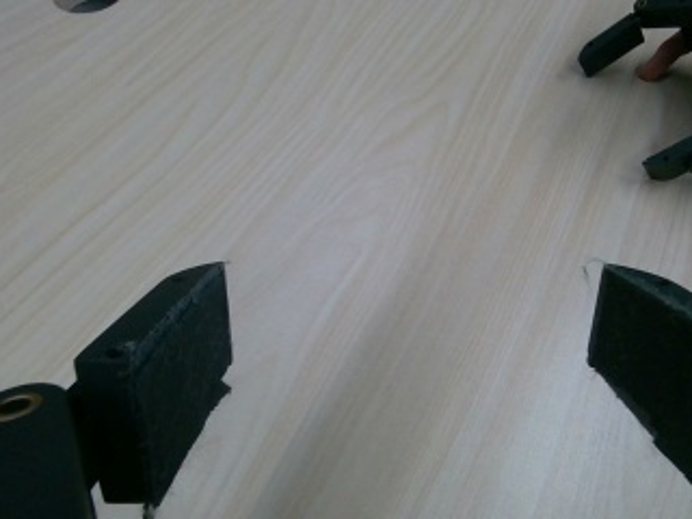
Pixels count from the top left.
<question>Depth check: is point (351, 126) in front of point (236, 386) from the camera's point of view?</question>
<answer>no</answer>
